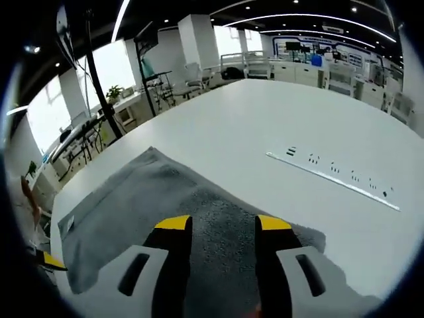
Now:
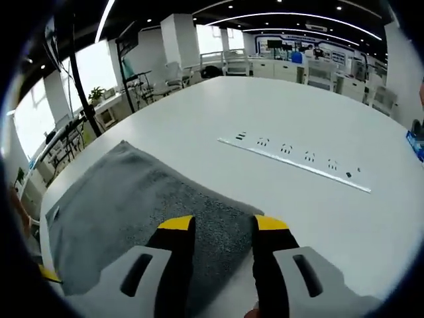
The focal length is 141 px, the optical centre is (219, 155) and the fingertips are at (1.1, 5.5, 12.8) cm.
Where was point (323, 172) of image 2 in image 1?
[352, 186]
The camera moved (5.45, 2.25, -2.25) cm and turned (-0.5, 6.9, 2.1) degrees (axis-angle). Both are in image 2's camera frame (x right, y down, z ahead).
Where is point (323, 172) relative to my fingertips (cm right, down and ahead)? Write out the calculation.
In image 1: (352, 186)
Lens distortion: too large to triangulate
Depth ≈ 16.6 cm
Right of the camera ≈ 15.4 cm
Down from the camera ≈ 2.6 cm
Offset = (right, down, depth) − fingertips = (15.4, 2.6, 16.6) − (1.1, 5.5, 12.8) = (14.3, -2.9, 3.8) cm
Would the fingertips close on that exact spot? no
